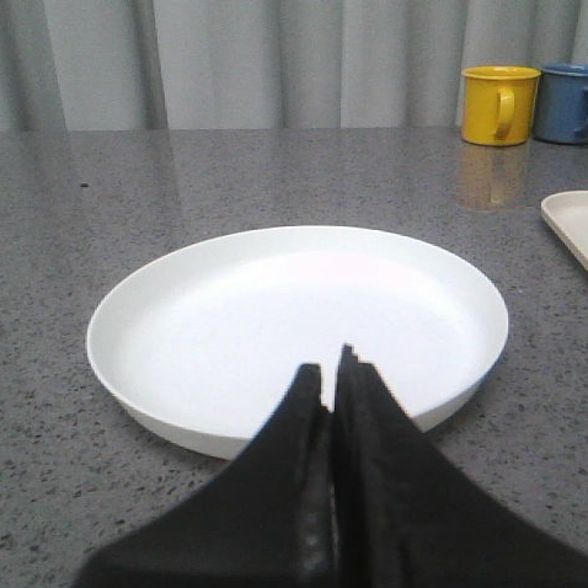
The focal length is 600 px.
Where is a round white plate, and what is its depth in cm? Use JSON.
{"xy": [199, 341], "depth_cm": 28.5}
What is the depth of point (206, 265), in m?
0.338
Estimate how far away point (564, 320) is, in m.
0.297
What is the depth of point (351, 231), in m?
0.358
